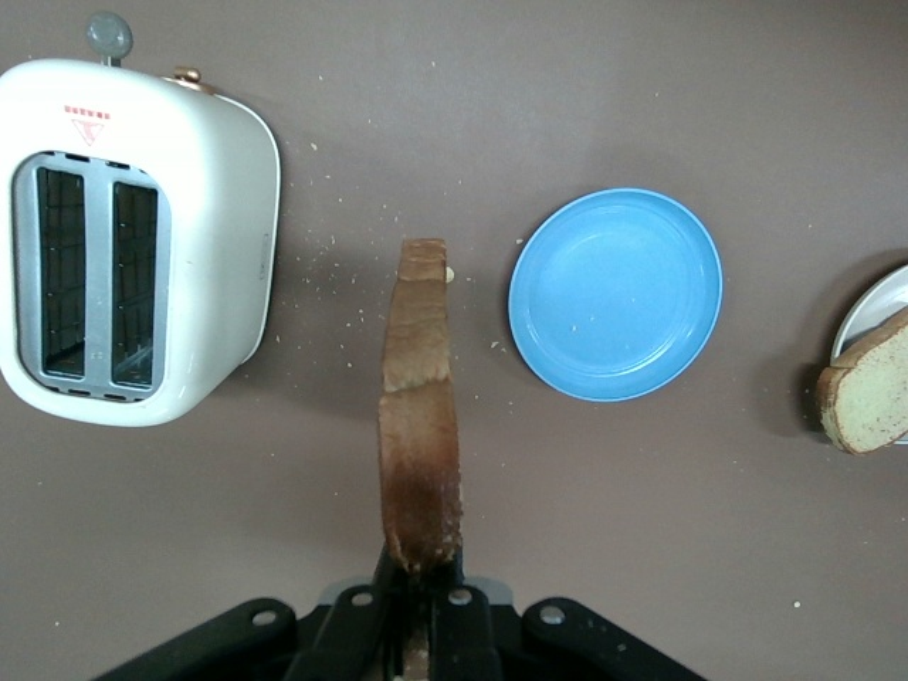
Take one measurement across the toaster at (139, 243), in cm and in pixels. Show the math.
Physical size ≈ 21.3 cm
Edges: (139, 73), (139, 424)
Size in the image = 424 - 73 = 351 px
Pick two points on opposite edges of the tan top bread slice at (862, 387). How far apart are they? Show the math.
Physical size ≈ 11.6 cm
Edges: (862, 338), (862, 453)
Size in the image = 453 - 338 = 115 px
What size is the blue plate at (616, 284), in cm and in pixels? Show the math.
Physical size ≈ 19.9 cm
Edges: (615, 189), (615, 400)
Size in the image = 400 - 189 = 211 px
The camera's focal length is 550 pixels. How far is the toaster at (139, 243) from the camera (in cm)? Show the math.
Distance from the camera = focal length · physical size / size in the image = 550 · 21.3 / 351 = 33.4 cm
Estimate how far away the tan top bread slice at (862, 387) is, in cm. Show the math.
Distance from the camera = focal length · physical size / size in the image = 550 · 11.6 / 115 = 55.5 cm
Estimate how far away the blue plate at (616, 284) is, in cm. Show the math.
Distance from the camera = focal length · physical size / size in the image = 550 · 19.9 / 211 = 51.9 cm
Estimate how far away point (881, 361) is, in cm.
52.9
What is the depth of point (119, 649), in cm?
60.6
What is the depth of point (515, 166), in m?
0.482
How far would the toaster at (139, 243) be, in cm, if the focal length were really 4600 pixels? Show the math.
Distance from the camera = focal length · physical size / size in the image = 4600 · 21.3 / 351 = 279.1 cm
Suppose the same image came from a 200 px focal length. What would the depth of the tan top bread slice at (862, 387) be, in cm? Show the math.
Distance from the camera = focal length · physical size / size in the image = 200 · 11.6 / 115 = 20.2 cm
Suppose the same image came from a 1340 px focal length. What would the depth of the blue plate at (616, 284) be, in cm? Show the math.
Distance from the camera = focal length · physical size / size in the image = 1340 · 19.9 / 211 = 126.4 cm
